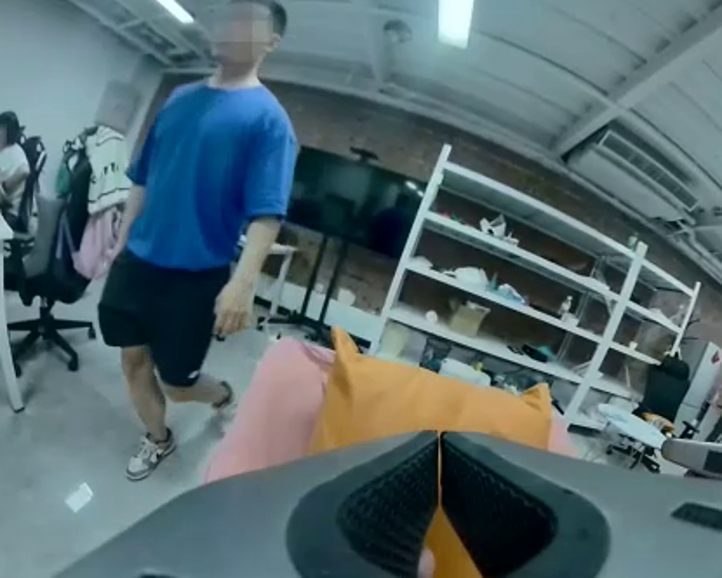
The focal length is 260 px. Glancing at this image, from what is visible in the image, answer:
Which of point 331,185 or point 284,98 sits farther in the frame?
point 284,98

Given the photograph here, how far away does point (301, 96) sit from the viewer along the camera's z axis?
109.22 inches

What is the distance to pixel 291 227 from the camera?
286.9 centimetres

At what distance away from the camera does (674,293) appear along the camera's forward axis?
5.919ft

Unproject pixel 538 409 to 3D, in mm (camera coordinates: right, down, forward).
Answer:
(263, 189, 317)

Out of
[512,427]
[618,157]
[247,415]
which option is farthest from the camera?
[618,157]

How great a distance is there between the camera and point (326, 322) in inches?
113.55

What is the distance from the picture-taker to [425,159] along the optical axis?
2.520m

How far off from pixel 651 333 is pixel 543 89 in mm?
3165

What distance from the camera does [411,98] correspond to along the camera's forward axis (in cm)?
242.1

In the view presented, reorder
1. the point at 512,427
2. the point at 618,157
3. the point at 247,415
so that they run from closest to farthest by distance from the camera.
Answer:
1. the point at 512,427
2. the point at 247,415
3. the point at 618,157

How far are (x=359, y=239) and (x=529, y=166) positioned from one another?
1.949m

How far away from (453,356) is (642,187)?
261.0cm

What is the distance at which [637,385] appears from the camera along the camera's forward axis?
6.539ft

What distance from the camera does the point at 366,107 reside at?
261.7 centimetres

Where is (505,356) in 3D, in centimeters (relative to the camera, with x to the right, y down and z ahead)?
(118.5, 56.8, 192.5)

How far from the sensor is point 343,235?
237.6 cm

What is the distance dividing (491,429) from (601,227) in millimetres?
3169

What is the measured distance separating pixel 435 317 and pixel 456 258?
0.753 meters

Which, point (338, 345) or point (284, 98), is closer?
point (338, 345)

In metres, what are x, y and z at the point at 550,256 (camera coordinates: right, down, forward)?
(1.959, -0.374, 2.284)

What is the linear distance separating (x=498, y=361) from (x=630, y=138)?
252.9 cm
